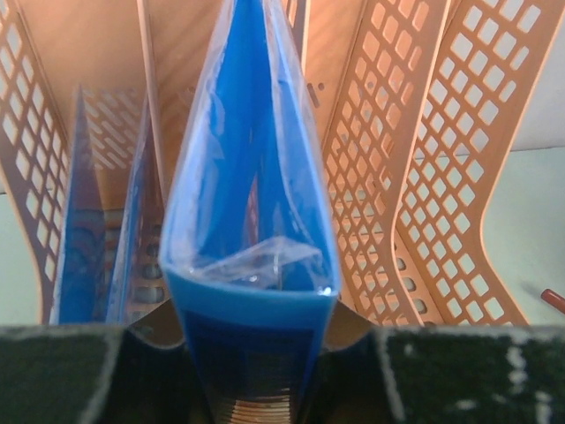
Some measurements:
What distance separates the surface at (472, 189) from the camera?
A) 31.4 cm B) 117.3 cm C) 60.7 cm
A
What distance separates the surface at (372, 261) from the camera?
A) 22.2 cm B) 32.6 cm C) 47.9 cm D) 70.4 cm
B
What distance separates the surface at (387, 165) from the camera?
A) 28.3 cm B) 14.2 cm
A
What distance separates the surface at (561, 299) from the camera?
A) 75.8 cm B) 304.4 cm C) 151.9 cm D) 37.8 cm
D
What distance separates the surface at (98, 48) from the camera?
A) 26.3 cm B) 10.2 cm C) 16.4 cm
A
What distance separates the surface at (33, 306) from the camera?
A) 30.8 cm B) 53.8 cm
A
